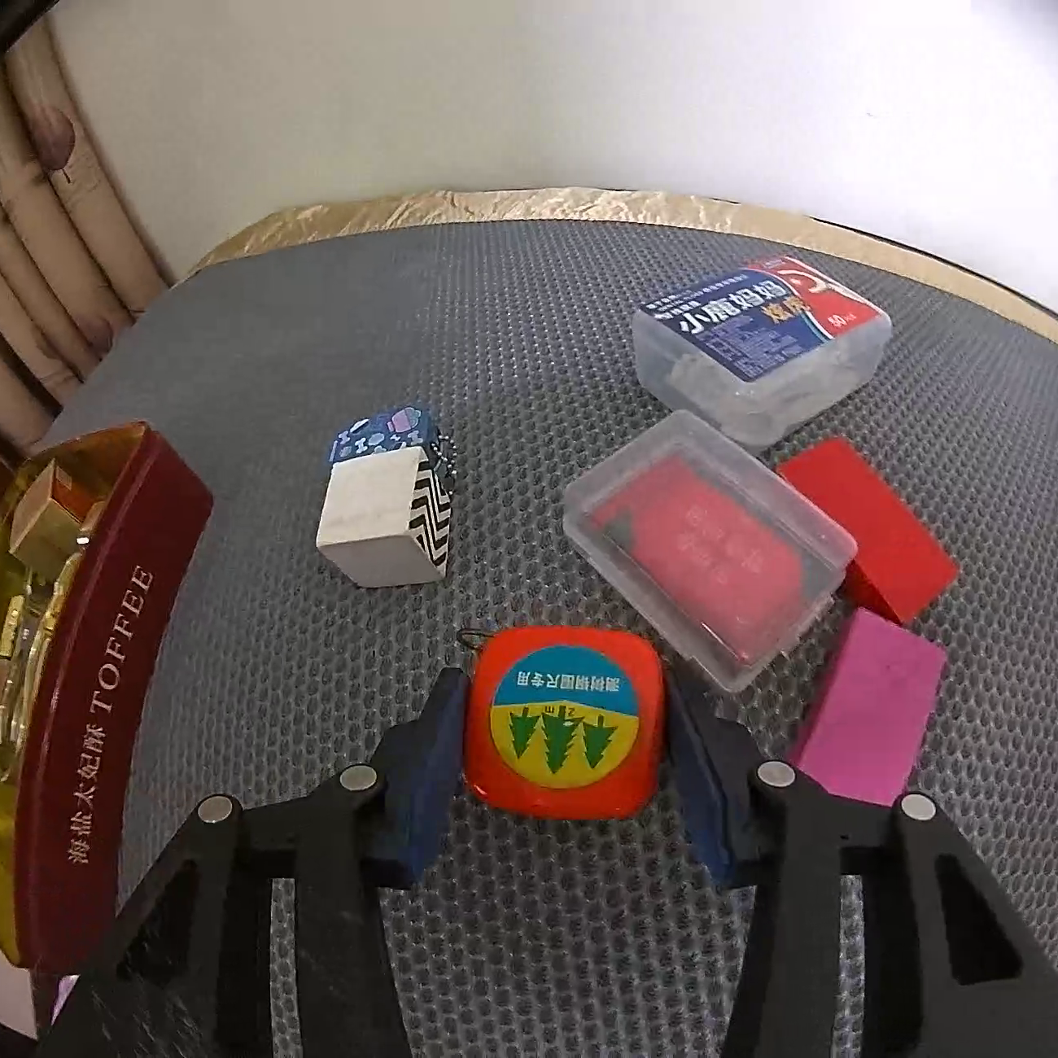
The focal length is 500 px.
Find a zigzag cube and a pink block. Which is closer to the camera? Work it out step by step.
Zigzag cube: at (385, 522), depth ≈ 12.3 cm
Pink block: at (869, 709), depth ≈ 9.6 cm
Compare the depths: 9.6 < 12.3
Closer to the camera: pink block
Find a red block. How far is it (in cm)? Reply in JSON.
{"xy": [869, 522], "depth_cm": 12.1}
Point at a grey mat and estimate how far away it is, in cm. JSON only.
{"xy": [568, 896], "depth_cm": 9.7}
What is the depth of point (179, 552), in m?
0.153
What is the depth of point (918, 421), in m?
0.153
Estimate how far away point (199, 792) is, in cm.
11.7
